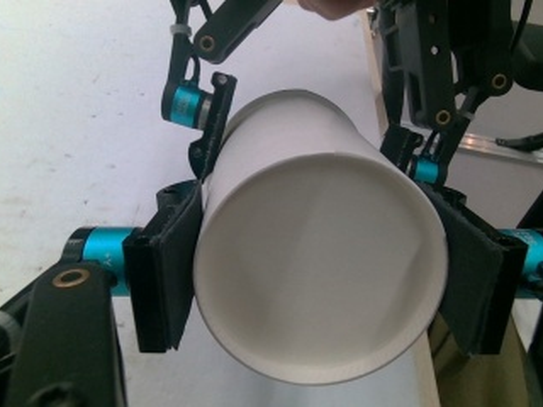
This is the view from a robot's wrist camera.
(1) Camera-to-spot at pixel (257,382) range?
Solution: 0.176 m
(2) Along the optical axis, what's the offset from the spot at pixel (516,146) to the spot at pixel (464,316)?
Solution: -0.967 m
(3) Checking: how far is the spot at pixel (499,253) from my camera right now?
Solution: 0.070 m
